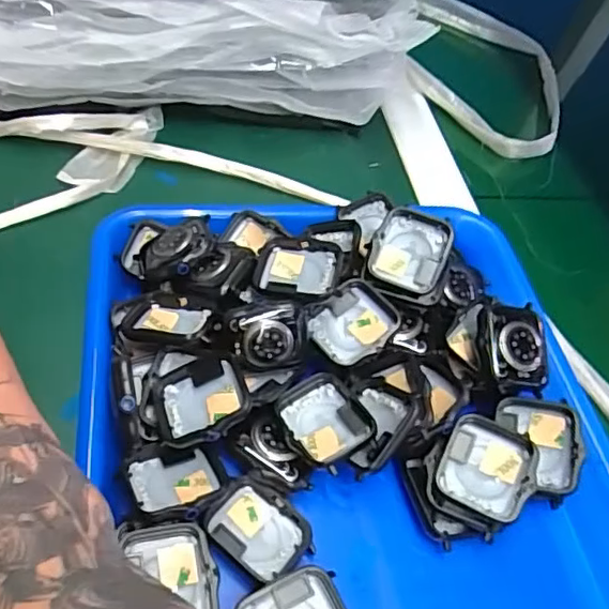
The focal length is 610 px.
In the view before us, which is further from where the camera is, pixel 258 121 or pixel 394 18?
pixel 258 121

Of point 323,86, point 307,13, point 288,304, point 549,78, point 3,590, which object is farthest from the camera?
point 549,78

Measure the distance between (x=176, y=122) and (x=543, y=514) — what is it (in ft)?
1.11

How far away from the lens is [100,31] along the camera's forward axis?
384 millimetres

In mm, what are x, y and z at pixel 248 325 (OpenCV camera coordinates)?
(-29, 10, 299)

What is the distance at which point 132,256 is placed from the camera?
0.34 metres

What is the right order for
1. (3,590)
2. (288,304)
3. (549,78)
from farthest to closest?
(549,78)
(288,304)
(3,590)

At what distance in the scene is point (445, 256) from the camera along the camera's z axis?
340 mm

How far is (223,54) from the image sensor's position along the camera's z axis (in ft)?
1.31

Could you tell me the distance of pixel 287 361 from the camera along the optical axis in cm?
30.9

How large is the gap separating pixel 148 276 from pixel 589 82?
118.7 centimetres

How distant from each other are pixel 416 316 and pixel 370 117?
18.2 centimetres

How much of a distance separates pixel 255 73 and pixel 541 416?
280 millimetres

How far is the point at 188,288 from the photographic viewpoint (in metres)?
0.32

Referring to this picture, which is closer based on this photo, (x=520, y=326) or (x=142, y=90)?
(x=520, y=326)

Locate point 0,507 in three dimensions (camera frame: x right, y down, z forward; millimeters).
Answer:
(-97, 65, 185)

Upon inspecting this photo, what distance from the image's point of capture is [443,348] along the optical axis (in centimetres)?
33.8

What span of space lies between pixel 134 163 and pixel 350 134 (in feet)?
0.54

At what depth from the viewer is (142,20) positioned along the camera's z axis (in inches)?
14.97

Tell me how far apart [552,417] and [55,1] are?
0.38m

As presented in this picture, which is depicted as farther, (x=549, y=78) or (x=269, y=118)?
(x=549, y=78)

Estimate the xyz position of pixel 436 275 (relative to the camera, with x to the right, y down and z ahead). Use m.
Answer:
(0.067, -0.017, 0.338)

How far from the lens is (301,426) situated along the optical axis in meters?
0.30
